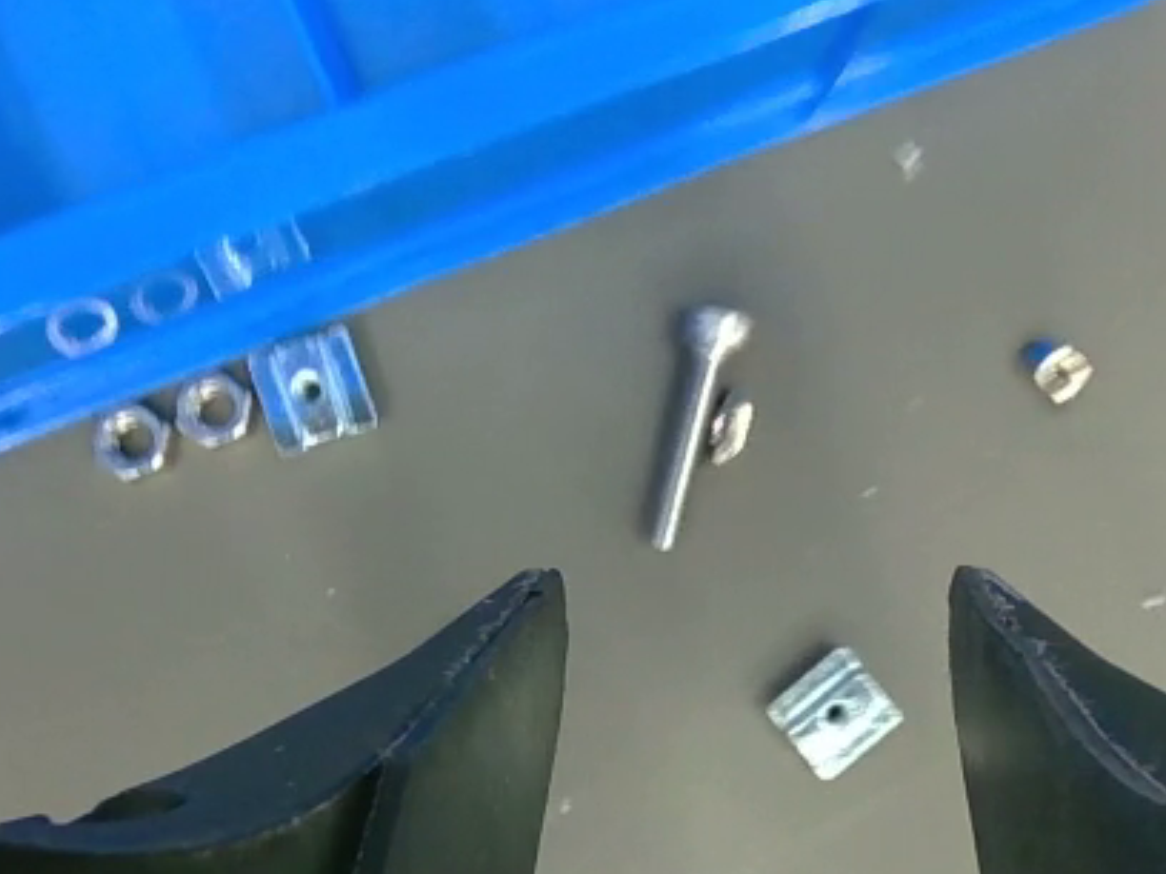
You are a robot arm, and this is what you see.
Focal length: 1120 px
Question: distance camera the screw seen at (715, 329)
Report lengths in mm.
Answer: 221mm.

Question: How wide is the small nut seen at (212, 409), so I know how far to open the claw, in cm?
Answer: 1.4cm.

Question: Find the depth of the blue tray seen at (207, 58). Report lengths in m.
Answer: 0.209m.

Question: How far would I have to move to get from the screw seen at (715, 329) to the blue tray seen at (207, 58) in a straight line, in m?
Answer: 0.109m.

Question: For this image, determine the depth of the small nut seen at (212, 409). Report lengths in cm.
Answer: 21.3cm.

